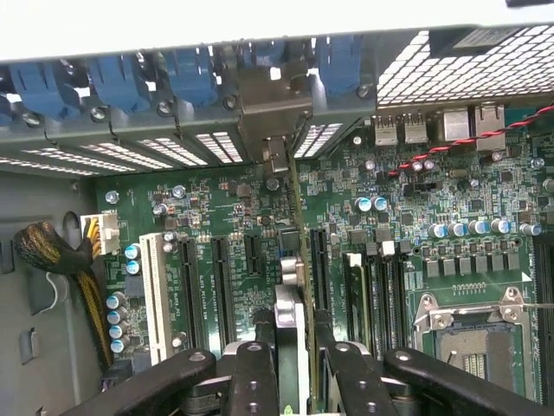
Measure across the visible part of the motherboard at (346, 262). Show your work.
True span ≈ 27.6 cm
Edge pixels: (105, 262), (535, 262)
Span in the image = 535 − 105 = 430 px
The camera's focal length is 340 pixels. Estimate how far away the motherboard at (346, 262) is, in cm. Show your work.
Depth = focal length × true span / span in the image = 340 × 27.6 / 430 = 21.8 cm
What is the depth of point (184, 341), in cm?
21.2
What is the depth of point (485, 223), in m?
0.214
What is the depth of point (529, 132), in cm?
21.6
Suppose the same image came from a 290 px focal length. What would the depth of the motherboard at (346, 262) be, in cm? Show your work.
Depth = focal length × true span / span in the image = 290 × 27.6 / 430 = 18.6 cm
